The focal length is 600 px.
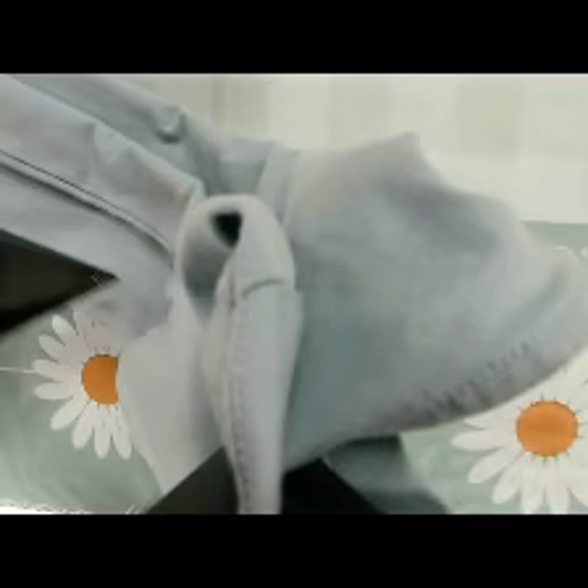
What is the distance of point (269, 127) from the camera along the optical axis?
40.2 cm

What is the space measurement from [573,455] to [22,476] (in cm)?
41.1

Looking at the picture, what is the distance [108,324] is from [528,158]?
1.009ft

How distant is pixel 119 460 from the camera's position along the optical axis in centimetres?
47.0

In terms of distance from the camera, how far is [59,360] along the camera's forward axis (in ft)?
1.529

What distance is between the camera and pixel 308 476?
0.496ft

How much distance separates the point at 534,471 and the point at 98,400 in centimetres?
31.6

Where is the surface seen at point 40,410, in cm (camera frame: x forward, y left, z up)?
(47.7, 17.0, -6.6)

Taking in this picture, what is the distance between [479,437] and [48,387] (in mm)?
321

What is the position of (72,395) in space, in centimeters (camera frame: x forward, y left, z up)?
(46.9, 14.2, -5.3)

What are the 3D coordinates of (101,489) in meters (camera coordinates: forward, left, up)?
(0.479, 0.122, -0.129)

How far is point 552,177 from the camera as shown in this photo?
14.69 inches

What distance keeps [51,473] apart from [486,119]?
0.410 meters

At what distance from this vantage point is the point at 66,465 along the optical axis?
1.579 feet

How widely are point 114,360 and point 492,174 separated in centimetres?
29.4

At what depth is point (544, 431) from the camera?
0.397 m

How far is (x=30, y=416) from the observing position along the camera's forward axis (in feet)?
1.574

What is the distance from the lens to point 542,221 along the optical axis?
0.379m
